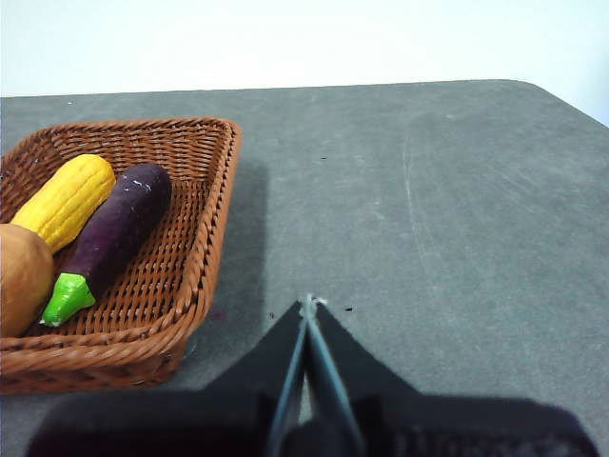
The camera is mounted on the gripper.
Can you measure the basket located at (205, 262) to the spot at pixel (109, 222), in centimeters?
approximately 10.6 centimeters

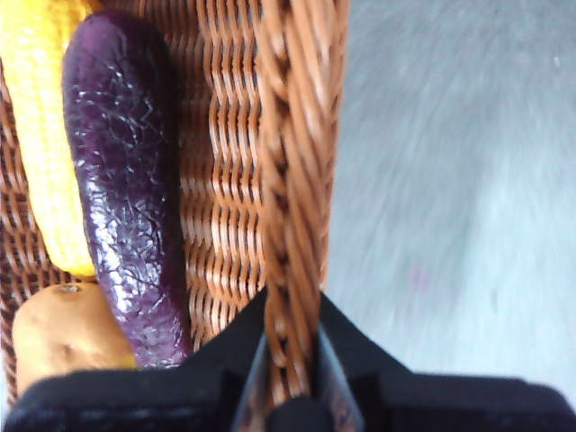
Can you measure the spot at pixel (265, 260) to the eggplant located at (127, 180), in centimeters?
approximately 8.4 centimeters

